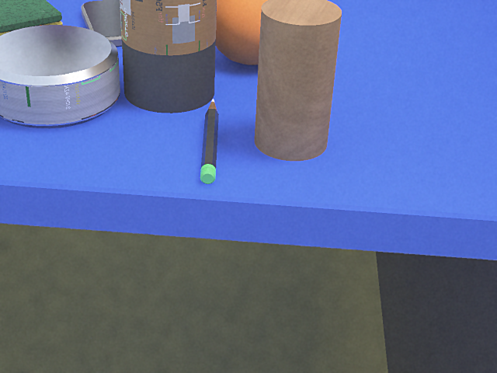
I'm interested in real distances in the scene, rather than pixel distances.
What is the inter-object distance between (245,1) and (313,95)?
0.403ft

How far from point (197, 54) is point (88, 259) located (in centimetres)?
141.8

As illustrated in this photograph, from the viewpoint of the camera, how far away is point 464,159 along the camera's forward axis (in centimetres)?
48.4

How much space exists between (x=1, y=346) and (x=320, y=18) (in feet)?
4.460

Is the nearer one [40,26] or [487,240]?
[487,240]

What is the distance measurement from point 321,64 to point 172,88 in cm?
10.8

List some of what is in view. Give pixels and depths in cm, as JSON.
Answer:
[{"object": "pencil", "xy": [210, 145], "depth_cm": 47.0}]

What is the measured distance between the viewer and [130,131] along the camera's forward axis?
1.624 ft

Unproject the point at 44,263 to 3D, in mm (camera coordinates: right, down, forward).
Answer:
(-462, 175, 1839)

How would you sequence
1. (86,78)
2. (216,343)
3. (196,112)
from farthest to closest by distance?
(216,343)
(196,112)
(86,78)

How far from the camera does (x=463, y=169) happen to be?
1.557ft

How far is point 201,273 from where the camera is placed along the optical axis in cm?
183.3

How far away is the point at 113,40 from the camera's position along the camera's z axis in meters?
0.592

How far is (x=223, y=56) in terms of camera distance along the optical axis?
0.591m

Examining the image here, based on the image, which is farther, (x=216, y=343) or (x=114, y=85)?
(x=216, y=343)

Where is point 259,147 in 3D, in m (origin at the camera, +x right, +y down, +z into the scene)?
(0.007, -0.023, 0.482)

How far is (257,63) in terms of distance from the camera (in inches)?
22.32

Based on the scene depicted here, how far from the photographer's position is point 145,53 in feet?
1.627
